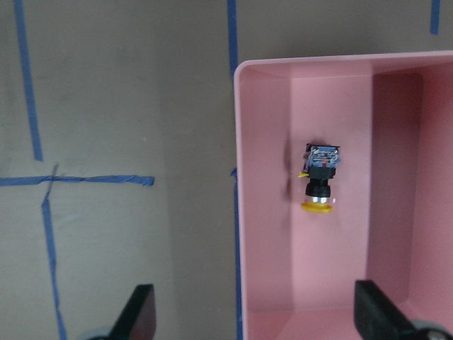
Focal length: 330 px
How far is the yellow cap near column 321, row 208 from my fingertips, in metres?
0.232
